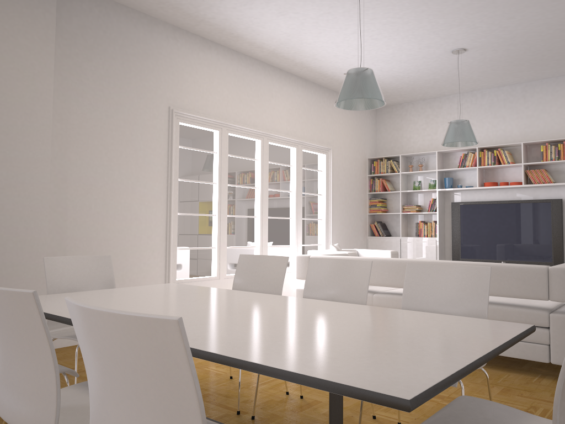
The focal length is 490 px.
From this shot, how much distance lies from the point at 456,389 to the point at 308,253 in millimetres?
3641

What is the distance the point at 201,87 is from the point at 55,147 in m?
2.03

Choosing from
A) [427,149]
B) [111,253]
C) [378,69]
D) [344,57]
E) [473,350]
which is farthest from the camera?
[427,149]

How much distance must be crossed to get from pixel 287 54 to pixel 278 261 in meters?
3.98

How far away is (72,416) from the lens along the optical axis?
1687 mm

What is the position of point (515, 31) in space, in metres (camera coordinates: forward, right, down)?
(5.84, 2.77, -2.03)

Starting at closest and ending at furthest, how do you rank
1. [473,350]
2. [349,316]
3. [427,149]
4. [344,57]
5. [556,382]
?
[473,350], [349,316], [556,382], [344,57], [427,149]

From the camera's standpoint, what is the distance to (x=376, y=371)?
134cm

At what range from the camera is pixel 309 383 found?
129 centimetres

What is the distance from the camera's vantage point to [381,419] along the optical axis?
2.88 metres

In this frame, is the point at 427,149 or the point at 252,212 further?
the point at 427,149

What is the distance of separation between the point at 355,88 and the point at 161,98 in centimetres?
240

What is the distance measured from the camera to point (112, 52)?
5.10m

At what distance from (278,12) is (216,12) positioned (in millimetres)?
692

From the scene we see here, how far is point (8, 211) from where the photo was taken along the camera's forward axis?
4092 millimetres

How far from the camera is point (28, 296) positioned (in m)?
1.43

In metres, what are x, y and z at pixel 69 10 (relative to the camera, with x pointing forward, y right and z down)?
(4.75, -2.07, -1.86)

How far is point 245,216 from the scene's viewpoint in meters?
6.63

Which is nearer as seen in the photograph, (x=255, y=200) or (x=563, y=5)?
(x=563, y=5)

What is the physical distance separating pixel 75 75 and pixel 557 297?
4.66 meters

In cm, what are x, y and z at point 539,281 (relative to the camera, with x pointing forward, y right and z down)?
(376, 197, 61)

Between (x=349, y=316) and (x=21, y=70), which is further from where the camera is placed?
(x=21, y=70)

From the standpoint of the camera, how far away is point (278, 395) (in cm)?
329
